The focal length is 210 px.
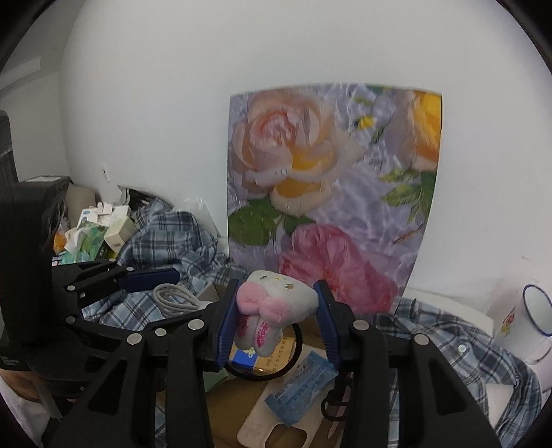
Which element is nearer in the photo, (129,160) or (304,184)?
(304,184)

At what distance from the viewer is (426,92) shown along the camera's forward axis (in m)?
0.143

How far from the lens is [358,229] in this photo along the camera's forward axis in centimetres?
23.5

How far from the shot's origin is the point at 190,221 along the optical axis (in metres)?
0.406

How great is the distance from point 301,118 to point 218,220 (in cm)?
27.3

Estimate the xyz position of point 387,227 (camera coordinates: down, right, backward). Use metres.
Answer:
(-0.002, 0.125, -0.215)

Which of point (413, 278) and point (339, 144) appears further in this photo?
point (413, 278)

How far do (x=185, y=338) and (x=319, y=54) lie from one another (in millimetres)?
310

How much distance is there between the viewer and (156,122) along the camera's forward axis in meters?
0.402

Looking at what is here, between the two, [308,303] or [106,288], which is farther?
[106,288]

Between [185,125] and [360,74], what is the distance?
13.20 inches

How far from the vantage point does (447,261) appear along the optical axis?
0.783ft

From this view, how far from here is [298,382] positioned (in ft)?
0.517

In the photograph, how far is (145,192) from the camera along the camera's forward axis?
47.3 centimetres

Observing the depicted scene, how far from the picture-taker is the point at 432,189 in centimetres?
17.4

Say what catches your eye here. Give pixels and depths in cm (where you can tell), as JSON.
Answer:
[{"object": "blue wrapper", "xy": [300, 389], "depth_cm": 15.1}, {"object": "white mug", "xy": [524, 324]}, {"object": "black hair tie", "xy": [293, 358]}, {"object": "pink bow", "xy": [276, 305], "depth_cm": 9.4}, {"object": "cable", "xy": [172, 297]}, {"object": "phone case", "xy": [270, 426]}]

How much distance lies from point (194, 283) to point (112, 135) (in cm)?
68.4

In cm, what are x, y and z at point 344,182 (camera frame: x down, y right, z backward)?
(-5.4, 7.8, -22.9)
